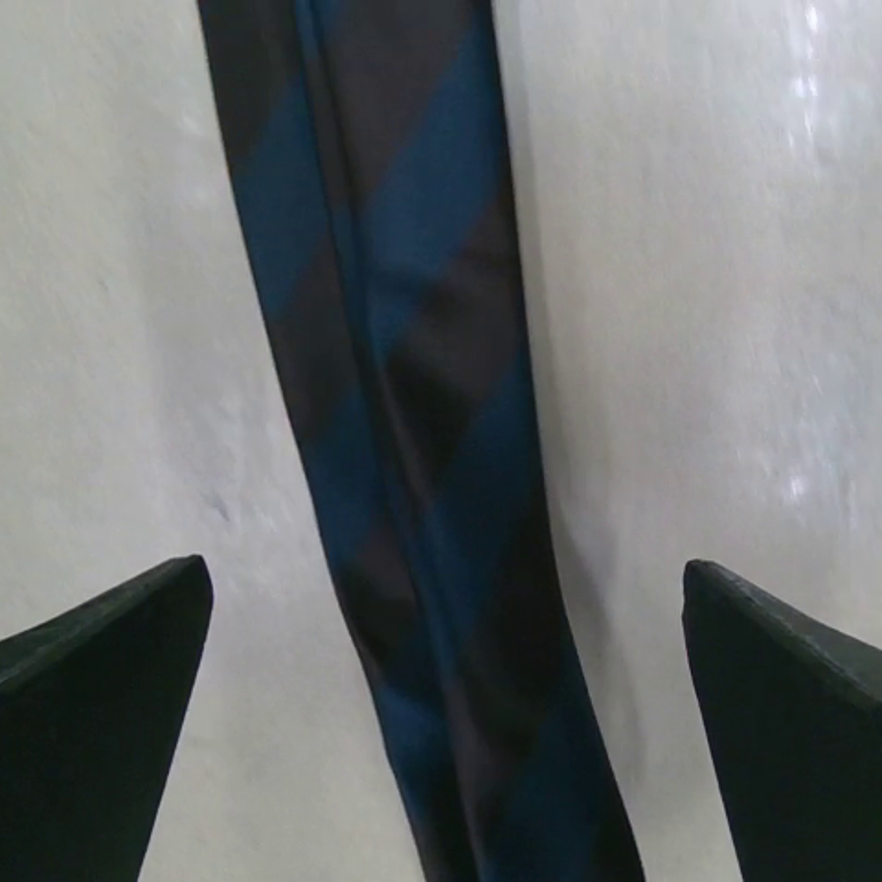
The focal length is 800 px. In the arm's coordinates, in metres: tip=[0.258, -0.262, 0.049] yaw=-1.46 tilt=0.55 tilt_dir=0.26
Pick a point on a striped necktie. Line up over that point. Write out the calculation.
Striped necktie: at (355, 81)
Spot straight below the gripper: (461, 515)
Offset right in the image: about -0.021 m
Offset up in the image: about 0.088 m
Image right, in the arm's axes = (cos(yaw), sin(yaw)) = (cos(-1.46), sin(-1.46)) = (0.111, -0.994)
Image up, in the arm's axes = (-sin(yaw), cos(yaw)) = (0.994, 0.111)
Move = offset right * image right + offset up * image up = -0.021 * (0.111, -0.994) + 0.088 * (0.994, 0.111) = (0.085, 0.031) m
Target = tip + move = (0.258, -0.262) + (0.085, 0.031) = (0.343, -0.231) m
Distance to move = sqrt(0.085^2 + 0.031^2) = 0.090 m
Lined up to begin with (within 0.02 m)? 0.090 >= 0.02, so no
